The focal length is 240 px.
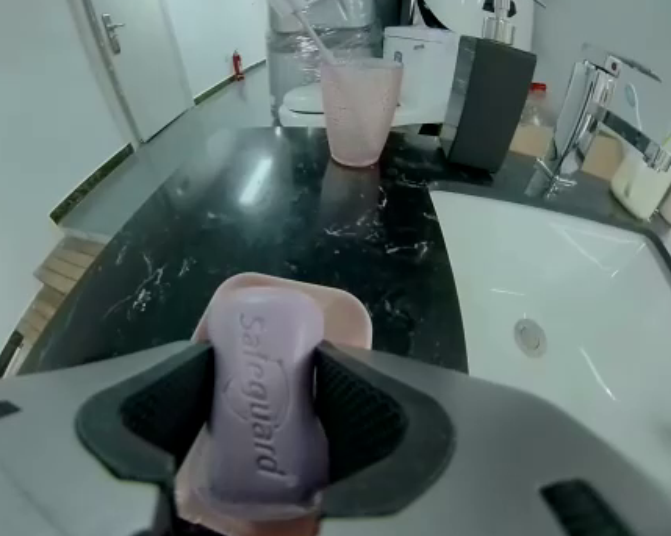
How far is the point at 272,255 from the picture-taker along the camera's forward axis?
160 millimetres

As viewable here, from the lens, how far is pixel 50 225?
29.29 inches

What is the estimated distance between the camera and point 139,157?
4.227 feet

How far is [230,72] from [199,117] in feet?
5.08

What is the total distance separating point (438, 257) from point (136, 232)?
249mm

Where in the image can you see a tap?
(582,107)

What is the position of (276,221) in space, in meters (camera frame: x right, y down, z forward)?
(-0.046, -0.037, 0.179)

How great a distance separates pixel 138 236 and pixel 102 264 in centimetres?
4.0

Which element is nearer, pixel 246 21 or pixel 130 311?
pixel 130 311

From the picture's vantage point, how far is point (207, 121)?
1679 mm

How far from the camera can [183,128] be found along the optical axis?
5.178ft

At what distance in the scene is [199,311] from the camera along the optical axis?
0.423 feet

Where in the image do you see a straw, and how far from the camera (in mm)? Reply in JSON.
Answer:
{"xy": [313, 33], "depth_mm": 145}

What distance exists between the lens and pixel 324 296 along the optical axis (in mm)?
130

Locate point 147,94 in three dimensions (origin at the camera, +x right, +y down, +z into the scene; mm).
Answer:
(-1537, -1479, 1234)

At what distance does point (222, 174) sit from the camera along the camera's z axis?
21.3cm

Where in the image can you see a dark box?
(487, 100)

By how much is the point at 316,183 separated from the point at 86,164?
6.165 feet

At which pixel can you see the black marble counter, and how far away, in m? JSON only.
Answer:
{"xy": [240, 221], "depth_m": 0.176}

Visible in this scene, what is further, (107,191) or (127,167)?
(127,167)

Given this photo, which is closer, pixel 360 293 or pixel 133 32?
pixel 360 293

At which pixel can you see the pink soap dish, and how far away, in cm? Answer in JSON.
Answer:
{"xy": [341, 313], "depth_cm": 12.9}

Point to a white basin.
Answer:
(570, 285)
